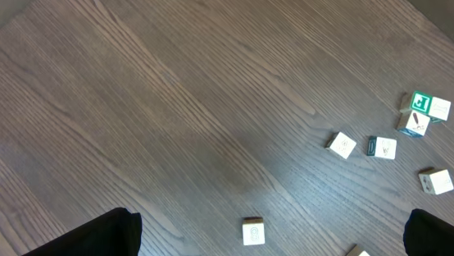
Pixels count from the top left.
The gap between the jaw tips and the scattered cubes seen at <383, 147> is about 359 mm.
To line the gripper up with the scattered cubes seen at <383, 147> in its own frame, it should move 185 mm right and 127 mm down.
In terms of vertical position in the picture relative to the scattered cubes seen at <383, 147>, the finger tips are further down.
